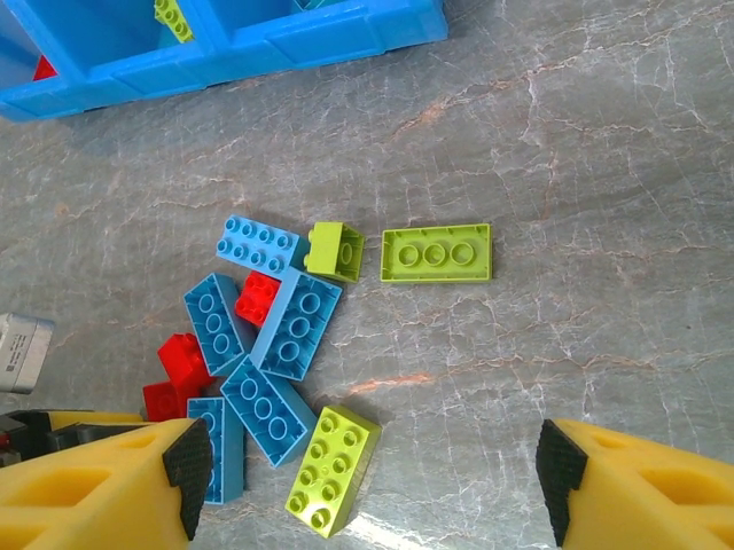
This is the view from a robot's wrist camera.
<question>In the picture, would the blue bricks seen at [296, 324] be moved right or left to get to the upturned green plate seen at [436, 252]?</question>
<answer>right</answer>
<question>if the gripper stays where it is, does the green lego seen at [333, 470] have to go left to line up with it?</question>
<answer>no</answer>
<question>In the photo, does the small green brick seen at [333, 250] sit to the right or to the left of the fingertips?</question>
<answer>left</answer>
